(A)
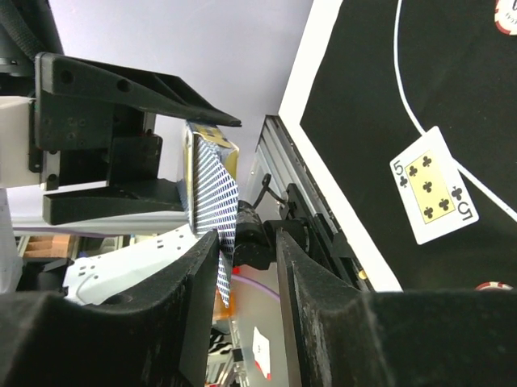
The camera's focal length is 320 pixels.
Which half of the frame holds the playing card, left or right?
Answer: right
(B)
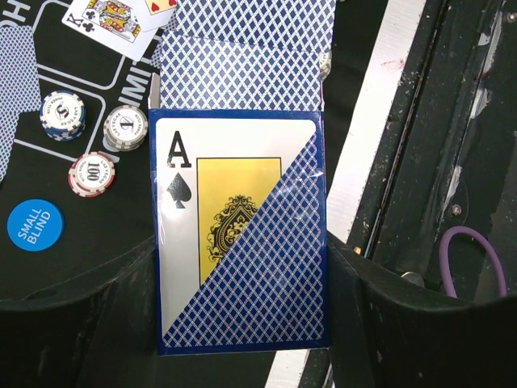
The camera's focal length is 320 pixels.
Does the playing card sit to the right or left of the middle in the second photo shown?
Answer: left
